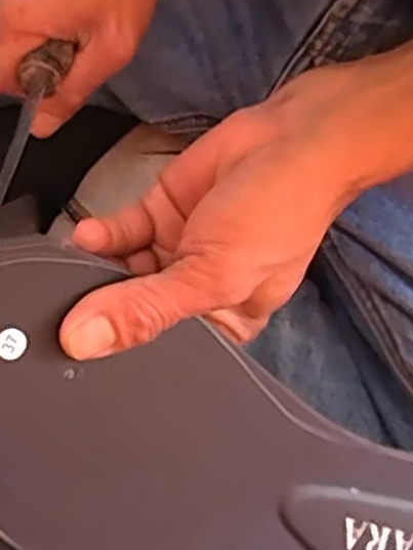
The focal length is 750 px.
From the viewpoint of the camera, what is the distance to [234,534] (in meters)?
0.31

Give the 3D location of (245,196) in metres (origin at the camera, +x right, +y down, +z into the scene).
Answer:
(0.013, -0.029, 0.266)

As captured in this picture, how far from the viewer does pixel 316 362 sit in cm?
40.4

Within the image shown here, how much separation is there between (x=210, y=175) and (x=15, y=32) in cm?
10.9

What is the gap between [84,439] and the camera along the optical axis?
0.28 metres

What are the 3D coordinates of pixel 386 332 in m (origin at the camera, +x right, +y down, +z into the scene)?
(0.086, 0.025, 0.382)

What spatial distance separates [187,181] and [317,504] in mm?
138

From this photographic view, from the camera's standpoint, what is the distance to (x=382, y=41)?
377 mm

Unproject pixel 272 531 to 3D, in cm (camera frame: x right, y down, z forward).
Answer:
(2.4, 9.7, 31.6)

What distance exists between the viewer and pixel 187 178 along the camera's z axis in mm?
298

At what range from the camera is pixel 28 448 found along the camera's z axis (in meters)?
0.27

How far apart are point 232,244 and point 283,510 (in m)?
0.12

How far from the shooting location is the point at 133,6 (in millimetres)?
321

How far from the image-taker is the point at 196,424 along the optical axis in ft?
0.98

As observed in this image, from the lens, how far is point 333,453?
1.052 ft

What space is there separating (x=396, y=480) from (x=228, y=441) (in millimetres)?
77

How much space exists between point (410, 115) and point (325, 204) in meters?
0.05
